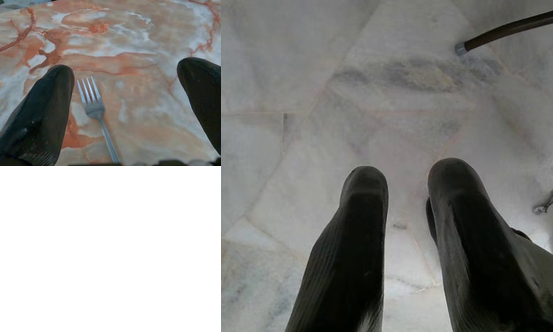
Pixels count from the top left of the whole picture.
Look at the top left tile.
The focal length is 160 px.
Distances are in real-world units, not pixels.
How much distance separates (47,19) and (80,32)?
8.6 cm

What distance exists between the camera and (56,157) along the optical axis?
2.78 inches

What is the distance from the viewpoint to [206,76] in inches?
3.00

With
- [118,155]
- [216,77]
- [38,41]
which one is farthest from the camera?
[38,41]

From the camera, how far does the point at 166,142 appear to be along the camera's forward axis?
16.2cm

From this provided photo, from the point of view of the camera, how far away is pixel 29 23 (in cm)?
30.9

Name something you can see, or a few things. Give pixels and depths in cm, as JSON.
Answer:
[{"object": "fork", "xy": [96, 114], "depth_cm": 18.2}]

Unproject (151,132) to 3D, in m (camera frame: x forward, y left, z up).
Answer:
(0.169, -0.043, -0.052)

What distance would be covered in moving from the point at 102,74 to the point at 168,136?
113 millimetres

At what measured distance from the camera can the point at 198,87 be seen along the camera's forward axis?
0.269ft

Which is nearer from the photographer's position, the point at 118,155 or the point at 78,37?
the point at 118,155

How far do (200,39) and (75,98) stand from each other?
0.247m

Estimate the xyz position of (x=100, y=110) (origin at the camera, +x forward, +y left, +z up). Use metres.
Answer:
(0.186, 0.012, -0.031)

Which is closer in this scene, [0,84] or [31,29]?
[0,84]

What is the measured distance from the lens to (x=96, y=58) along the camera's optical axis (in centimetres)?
24.5

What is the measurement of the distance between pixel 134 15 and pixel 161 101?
0.222 metres

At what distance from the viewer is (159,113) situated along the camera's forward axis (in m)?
0.184

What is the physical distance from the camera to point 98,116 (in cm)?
18.0
